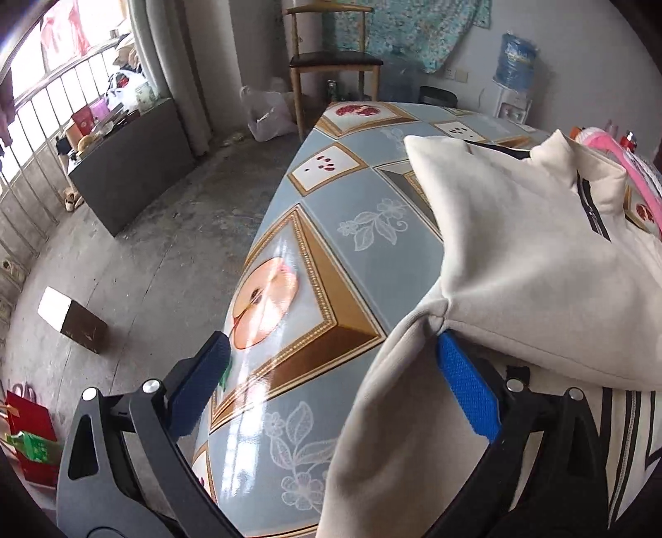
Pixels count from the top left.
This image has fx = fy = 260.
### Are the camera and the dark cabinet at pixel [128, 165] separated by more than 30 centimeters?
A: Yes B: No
A

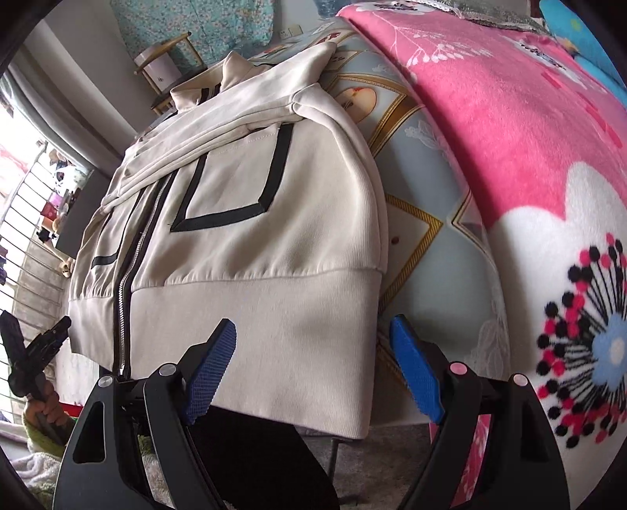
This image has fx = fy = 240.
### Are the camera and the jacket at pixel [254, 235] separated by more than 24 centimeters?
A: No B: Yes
A

